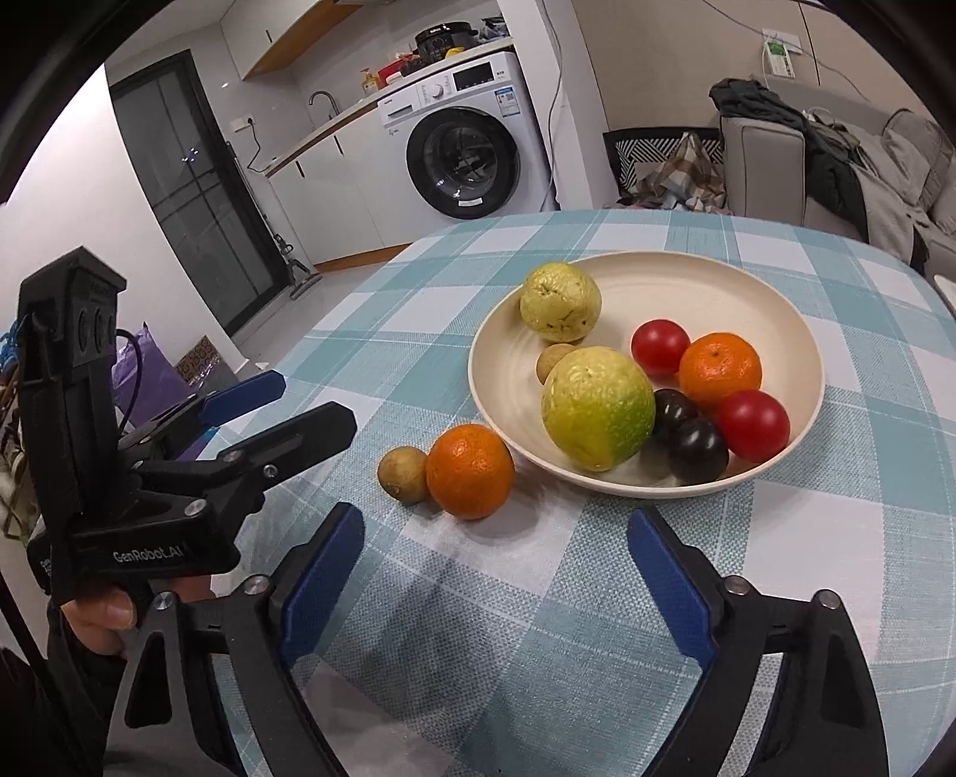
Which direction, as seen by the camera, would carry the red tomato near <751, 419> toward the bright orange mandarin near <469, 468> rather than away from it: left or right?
left
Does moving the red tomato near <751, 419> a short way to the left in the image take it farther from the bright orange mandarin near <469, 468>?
no
